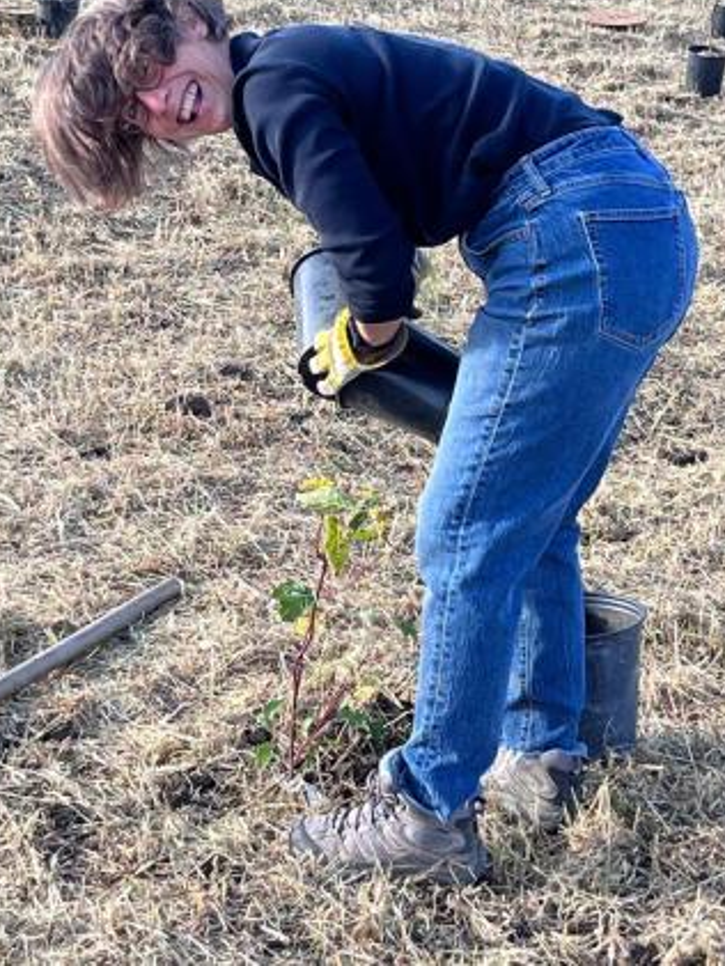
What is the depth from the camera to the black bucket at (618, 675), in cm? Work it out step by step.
Edges: (605, 591), (603, 759)
Real size across the line of sight: about 29.6 cm
Size in the image = sqrt((605 - 603)^2 + (759 - 591)^2) = 168 px
Focal length: about 1470 px
Distance from the camera = focal length * real size / size in the image = 1470 * 29.6 / 168 = 259.0 cm
